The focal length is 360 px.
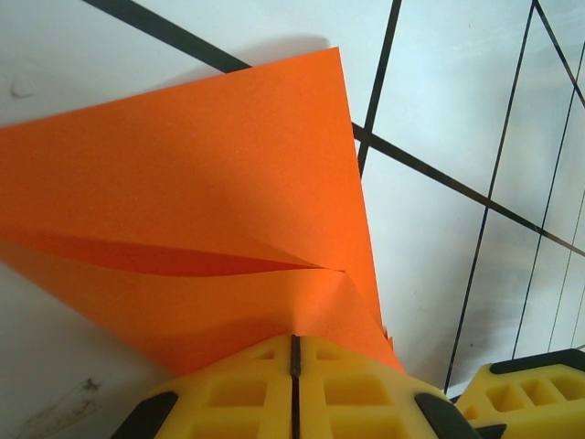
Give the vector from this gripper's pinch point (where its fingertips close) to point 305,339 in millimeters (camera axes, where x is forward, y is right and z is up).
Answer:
(-7, 2, 6)

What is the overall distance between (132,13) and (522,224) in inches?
8.85

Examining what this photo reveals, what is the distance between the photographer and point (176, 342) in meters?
0.075

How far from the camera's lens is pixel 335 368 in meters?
0.073

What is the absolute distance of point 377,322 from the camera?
0.122 meters

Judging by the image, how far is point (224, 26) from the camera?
0.072m

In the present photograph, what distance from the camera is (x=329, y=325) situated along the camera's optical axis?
0.101m

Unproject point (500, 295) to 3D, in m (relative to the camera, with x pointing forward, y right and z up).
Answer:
(0.204, 0.119, -0.042)

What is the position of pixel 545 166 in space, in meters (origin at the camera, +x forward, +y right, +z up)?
(0.223, 0.158, 0.034)

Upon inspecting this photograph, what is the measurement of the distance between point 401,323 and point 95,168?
11.6 centimetres

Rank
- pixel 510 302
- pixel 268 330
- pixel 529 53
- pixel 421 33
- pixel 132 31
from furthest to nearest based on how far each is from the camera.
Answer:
pixel 510 302 → pixel 529 53 → pixel 421 33 → pixel 268 330 → pixel 132 31

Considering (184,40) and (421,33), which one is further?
(421,33)

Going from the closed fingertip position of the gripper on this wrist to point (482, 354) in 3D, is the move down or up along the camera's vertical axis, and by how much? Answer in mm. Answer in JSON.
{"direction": "down", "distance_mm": 40}

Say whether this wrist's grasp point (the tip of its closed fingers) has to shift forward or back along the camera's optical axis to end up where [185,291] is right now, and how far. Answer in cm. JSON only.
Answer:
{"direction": "back", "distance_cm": 1.9}

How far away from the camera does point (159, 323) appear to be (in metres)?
0.072

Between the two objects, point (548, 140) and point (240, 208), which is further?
point (548, 140)

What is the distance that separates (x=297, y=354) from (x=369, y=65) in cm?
7.9

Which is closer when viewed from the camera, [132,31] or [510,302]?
[132,31]

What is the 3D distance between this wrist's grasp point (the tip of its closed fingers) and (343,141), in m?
0.057

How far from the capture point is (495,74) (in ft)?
0.514

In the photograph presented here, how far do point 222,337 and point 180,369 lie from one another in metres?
0.011

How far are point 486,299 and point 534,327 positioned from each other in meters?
0.113

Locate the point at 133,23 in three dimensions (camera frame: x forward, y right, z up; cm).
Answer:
(6.1, -2.7, 3.4)

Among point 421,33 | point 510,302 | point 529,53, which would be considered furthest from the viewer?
point 510,302

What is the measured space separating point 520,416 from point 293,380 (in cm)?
9.7

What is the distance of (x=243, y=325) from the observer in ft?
0.276

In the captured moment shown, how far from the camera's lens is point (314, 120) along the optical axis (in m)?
0.090
